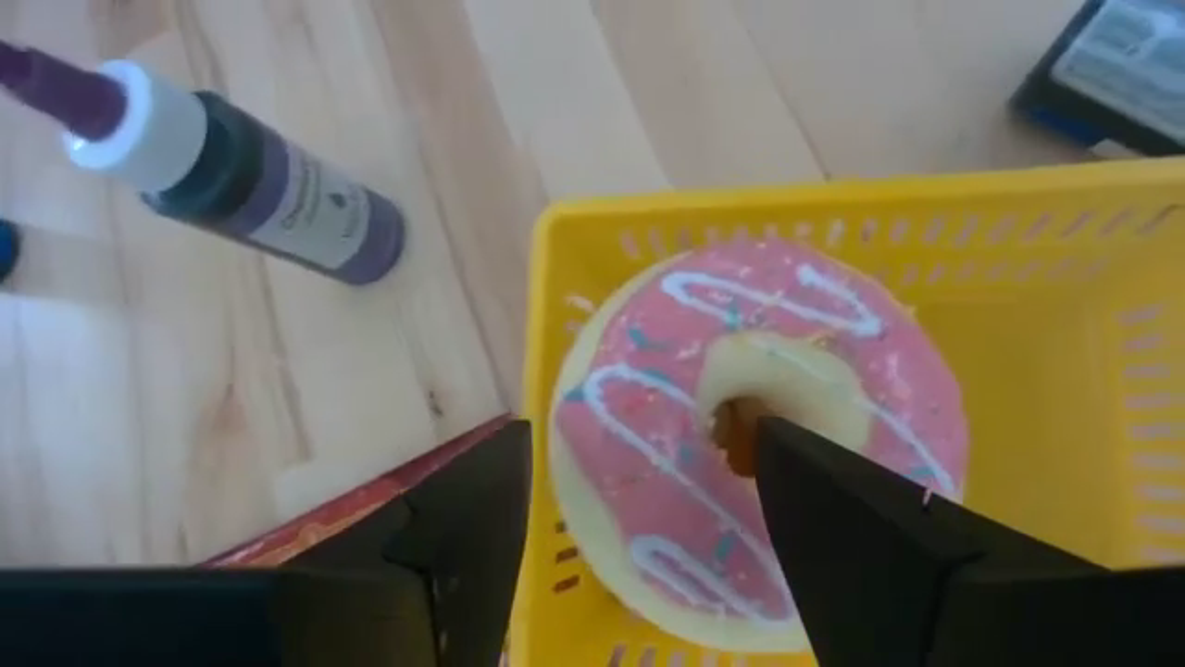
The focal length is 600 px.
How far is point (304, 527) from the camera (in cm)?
20.2
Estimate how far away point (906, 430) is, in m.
0.111
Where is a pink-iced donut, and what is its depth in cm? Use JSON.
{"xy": [754, 321], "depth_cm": 11.6}
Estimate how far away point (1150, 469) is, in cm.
14.6
